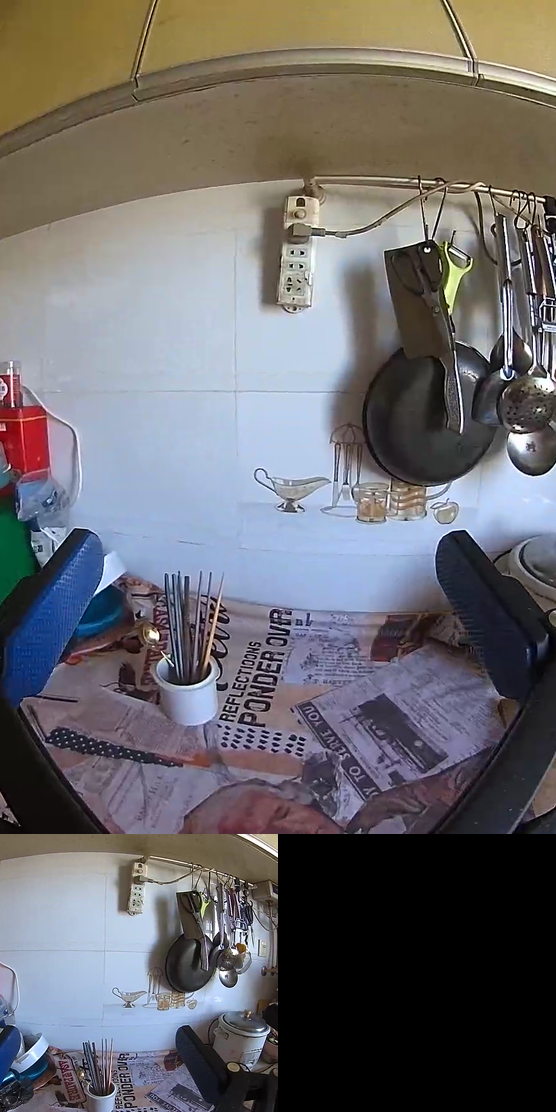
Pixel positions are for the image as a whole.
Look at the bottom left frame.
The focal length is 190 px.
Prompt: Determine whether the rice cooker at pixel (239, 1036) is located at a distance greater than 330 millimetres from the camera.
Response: Yes.

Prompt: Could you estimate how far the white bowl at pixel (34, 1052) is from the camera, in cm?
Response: Roughly 48.0 centimetres.

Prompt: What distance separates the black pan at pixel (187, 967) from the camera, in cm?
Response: Roughly 66.3 centimetres.

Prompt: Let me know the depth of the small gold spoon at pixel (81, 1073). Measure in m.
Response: Roughly 0.615 metres.

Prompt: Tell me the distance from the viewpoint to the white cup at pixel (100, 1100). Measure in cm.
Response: Roughly 41.2 centimetres.

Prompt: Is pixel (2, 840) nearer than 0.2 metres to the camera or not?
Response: No.

